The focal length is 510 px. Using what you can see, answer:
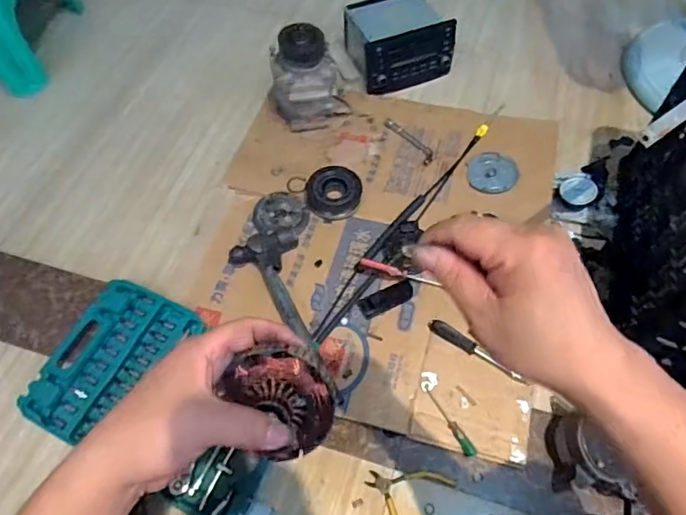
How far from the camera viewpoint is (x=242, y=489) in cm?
71.6

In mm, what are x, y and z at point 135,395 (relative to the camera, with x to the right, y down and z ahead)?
(-125, 83, 306)

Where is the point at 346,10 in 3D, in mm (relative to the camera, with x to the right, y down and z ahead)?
(8, -562, 1162)

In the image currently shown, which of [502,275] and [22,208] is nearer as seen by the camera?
[502,275]

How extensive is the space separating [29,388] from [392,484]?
1.914ft

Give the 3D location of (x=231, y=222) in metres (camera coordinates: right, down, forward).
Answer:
(-0.213, -0.068, 0.974)

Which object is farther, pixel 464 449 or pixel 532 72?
pixel 532 72

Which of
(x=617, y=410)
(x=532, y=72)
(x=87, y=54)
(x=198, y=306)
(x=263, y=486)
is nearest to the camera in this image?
(x=617, y=410)

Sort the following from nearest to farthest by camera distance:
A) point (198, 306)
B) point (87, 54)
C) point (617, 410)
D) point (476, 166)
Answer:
1. point (617, 410)
2. point (198, 306)
3. point (476, 166)
4. point (87, 54)

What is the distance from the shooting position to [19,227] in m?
1.016

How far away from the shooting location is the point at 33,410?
78.9cm

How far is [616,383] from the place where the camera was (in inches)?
10.14

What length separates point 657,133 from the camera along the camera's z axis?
2.031ft

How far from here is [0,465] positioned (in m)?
0.749

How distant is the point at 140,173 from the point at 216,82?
0.307 meters

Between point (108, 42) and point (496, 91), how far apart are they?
1.007 meters

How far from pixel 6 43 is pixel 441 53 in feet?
3.245

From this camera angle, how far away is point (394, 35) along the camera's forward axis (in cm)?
108.3

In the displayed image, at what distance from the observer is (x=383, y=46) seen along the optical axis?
108.4 centimetres

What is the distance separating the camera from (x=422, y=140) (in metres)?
1.067

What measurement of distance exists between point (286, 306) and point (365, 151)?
394 millimetres

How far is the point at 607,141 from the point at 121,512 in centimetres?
110.4
